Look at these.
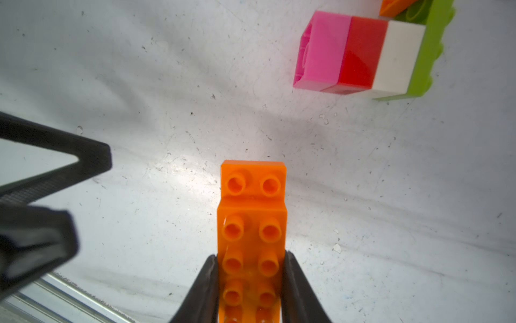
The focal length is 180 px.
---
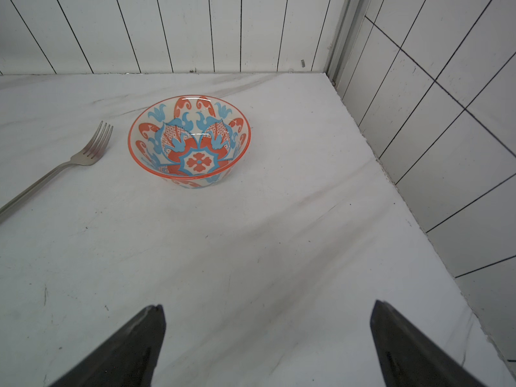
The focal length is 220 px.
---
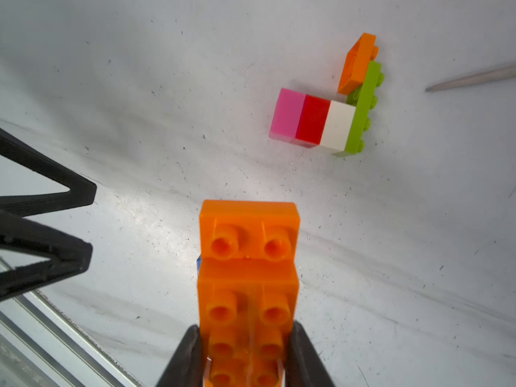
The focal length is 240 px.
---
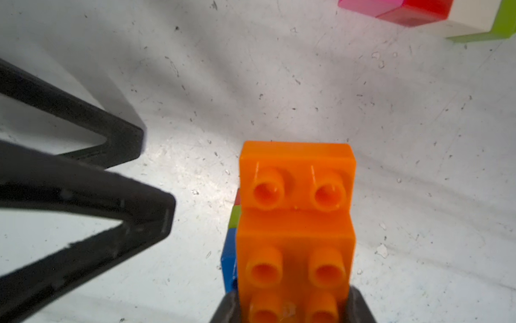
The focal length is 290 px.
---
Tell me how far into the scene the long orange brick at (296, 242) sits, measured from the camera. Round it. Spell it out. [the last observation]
Eight centimetres.
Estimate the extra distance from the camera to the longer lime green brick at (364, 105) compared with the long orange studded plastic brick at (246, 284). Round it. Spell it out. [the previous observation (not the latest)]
Eleven centimetres.
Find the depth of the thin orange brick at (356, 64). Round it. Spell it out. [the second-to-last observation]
Nineteen centimetres.
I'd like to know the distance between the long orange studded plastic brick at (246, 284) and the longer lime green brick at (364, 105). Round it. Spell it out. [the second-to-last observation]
Seventeen centimetres.
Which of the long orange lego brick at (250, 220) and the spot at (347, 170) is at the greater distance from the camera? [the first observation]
The spot at (347, 170).
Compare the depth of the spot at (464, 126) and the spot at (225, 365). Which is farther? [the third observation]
The spot at (464, 126).
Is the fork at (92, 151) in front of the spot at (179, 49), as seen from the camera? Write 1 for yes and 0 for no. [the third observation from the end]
1
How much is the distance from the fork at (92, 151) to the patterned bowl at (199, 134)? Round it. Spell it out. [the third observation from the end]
Thirteen centimetres.
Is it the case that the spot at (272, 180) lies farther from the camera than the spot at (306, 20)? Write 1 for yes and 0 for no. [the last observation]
0
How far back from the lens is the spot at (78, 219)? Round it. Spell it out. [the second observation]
Twenty-three centimetres.
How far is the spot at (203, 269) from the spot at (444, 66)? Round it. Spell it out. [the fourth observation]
Seventeen centimetres.
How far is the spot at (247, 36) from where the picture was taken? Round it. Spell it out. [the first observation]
Eleven centimetres.
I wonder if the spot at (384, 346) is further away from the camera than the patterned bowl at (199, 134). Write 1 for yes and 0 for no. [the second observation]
0
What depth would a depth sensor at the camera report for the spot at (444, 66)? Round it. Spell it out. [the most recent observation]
Fourteen centimetres.
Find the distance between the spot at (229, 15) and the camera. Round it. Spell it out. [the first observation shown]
Eleven centimetres.
